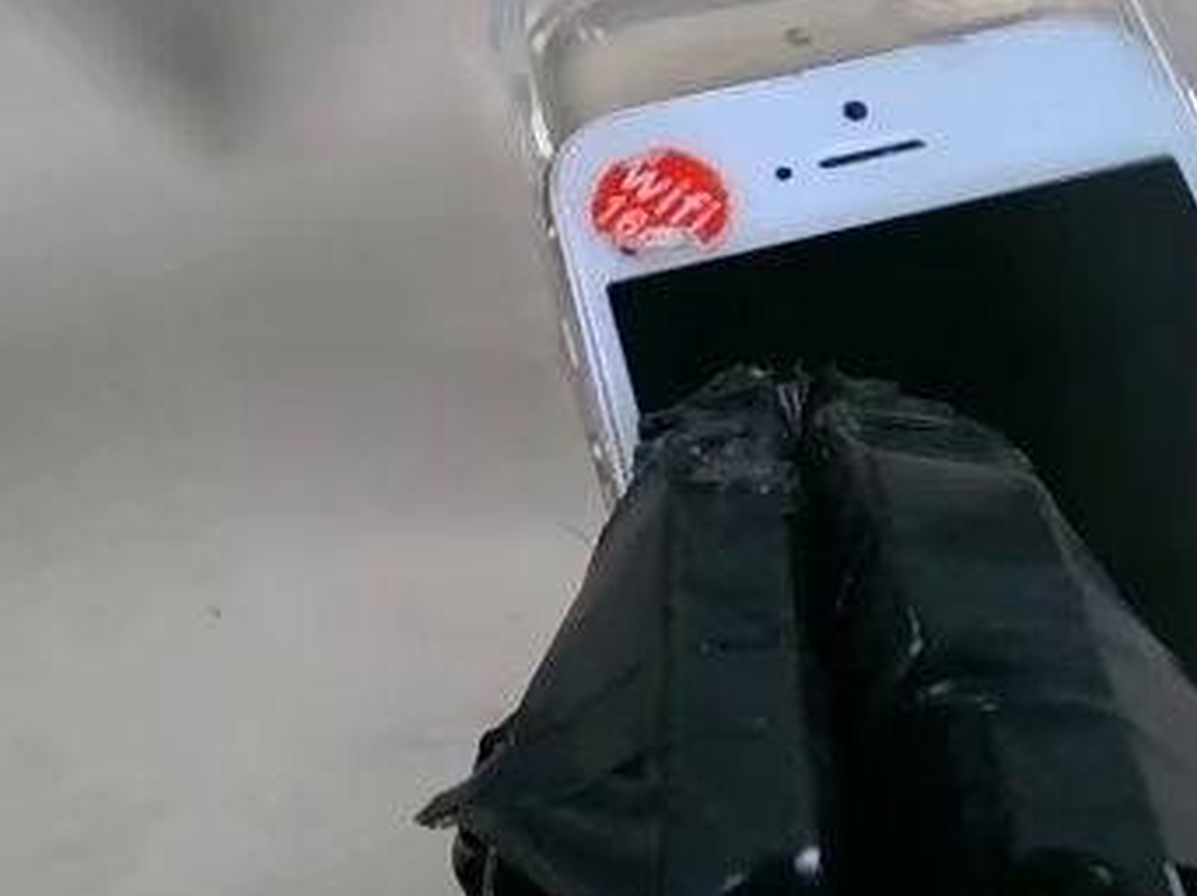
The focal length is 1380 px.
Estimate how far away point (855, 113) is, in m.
0.124
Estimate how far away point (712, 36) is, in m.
0.136
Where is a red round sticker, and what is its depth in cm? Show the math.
Position in the image: (659, 201)
Edges: (588, 205), (731, 192)
Size in the image = sqrt((731 - 588)^2 + (205 - 192)^2) = 144 px
True size: about 1.2 cm
Distance from the camera = focal length * true size / size in the image = 1380 * 1.2 / 144 = 11.5 cm
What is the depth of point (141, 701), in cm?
11.1
